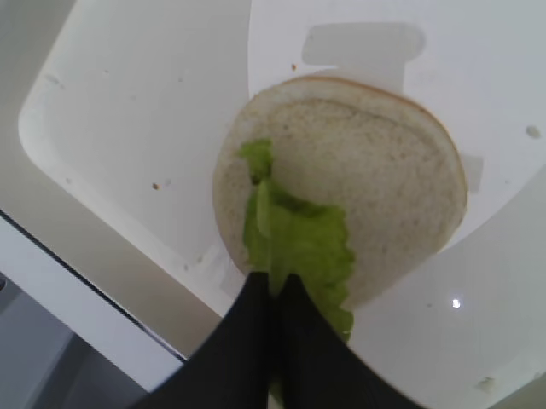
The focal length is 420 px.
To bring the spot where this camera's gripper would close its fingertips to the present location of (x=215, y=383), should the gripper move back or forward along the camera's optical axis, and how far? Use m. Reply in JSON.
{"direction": "back", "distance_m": 0.052}

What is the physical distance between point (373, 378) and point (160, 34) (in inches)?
5.39

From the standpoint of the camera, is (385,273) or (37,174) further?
(37,174)

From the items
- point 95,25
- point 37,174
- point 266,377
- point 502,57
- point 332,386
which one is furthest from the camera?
point 37,174

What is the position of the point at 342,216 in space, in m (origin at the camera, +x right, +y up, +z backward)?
(0.024, -0.009, -0.149)

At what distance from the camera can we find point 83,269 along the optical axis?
0.17 m

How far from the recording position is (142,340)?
20.9 cm

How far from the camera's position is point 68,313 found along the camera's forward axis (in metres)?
0.21

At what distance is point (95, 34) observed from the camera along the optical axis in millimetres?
160

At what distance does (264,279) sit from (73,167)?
114mm

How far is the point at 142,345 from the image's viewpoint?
0.688 ft

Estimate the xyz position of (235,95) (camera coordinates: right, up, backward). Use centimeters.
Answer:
(-1.5, 3.6, -15.7)

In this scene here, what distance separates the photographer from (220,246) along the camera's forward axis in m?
0.18

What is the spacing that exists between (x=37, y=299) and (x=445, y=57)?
21.7 cm

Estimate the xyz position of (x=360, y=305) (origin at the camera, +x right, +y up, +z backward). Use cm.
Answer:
(3.3, -4.5, -16.4)

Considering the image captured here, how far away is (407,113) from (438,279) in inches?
2.75

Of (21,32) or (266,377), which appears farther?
(21,32)

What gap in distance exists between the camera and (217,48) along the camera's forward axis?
0.501 feet

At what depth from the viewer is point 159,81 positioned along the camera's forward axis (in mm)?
161

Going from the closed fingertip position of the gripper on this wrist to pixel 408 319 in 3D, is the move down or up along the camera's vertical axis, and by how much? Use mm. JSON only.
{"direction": "down", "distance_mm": 20}

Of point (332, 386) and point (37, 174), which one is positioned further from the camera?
point (37, 174)

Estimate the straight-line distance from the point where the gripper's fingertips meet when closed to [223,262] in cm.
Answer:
6.6

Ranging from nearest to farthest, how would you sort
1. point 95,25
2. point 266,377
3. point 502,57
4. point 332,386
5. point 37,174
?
point 332,386, point 266,377, point 502,57, point 95,25, point 37,174

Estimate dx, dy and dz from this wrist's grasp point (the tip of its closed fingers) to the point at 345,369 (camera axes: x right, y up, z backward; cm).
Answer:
(1.2, 0.2, 4.7)

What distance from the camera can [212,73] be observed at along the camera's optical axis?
15.6 cm

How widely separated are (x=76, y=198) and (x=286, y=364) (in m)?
0.14

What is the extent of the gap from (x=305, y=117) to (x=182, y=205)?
0.223ft
